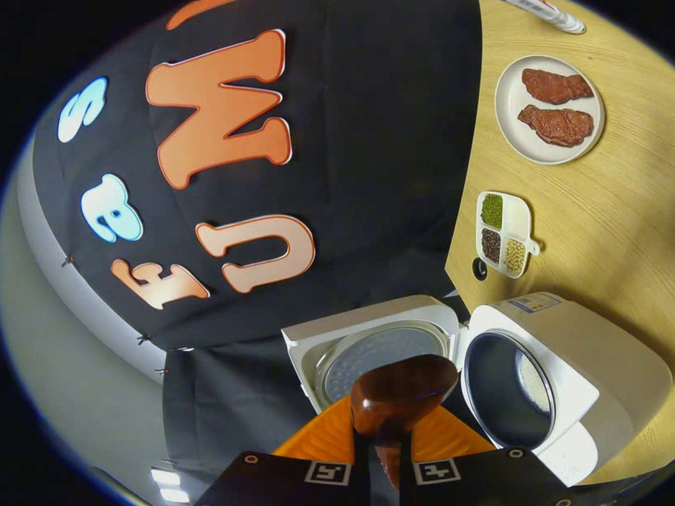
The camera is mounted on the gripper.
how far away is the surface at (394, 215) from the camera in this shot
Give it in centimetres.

68.7

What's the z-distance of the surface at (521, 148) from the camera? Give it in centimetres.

31.1

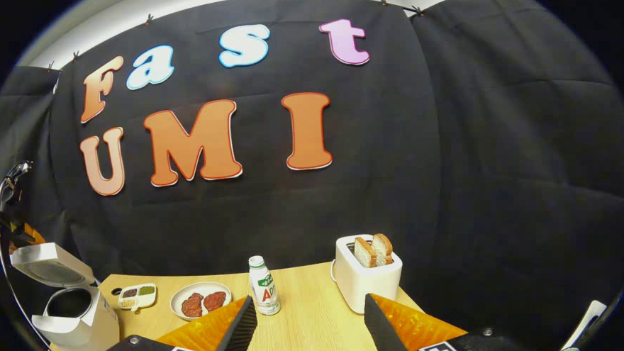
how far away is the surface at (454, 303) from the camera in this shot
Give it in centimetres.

68.0

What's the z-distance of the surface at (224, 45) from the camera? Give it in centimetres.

67.8

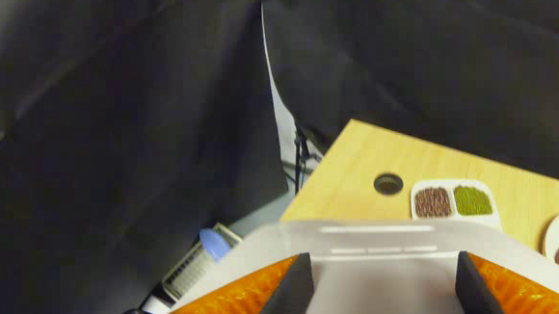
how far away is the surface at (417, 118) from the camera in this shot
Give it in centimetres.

68.9

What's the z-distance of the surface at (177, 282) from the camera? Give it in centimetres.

109.4

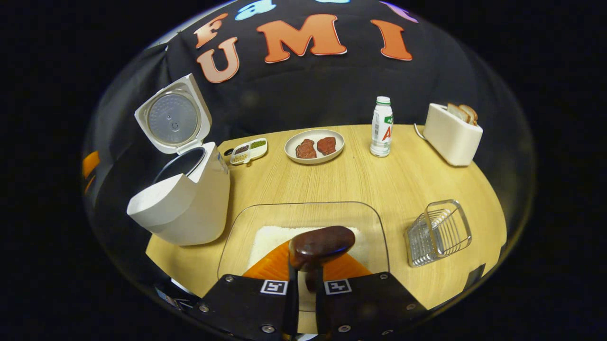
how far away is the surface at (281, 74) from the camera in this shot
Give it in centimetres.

54.3

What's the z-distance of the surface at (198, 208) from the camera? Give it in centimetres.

23.9

